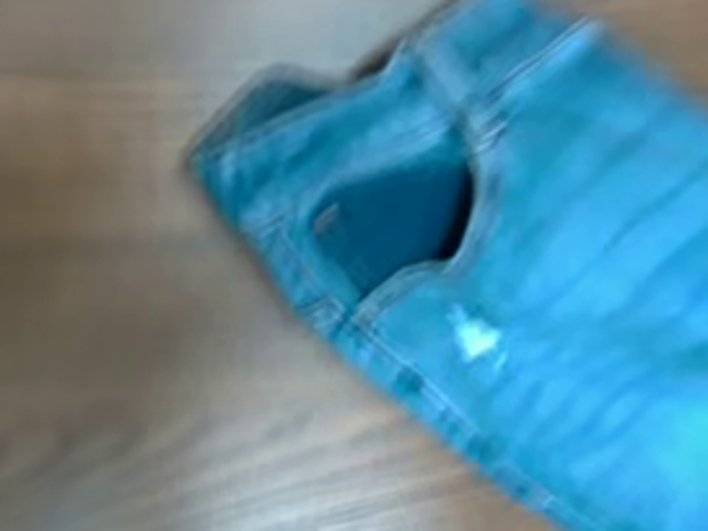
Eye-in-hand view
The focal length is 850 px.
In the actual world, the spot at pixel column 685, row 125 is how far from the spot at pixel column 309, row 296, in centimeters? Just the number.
17.4
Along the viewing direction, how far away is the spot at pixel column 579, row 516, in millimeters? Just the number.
419
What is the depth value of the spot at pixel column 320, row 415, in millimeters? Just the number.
410
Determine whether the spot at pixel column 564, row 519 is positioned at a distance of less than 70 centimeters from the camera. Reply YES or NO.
YES
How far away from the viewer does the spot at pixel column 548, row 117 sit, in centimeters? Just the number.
34.6
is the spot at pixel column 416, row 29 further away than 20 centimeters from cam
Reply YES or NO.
YES
